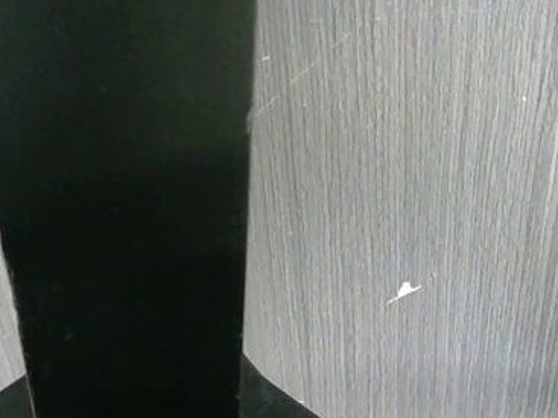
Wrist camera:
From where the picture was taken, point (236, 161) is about 6 centimeters away.
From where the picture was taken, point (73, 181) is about 6 centimeters away.
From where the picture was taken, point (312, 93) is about 37 centimeters away.
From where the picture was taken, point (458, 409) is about 47 centimeters away.
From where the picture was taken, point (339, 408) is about 48 centimeters away.
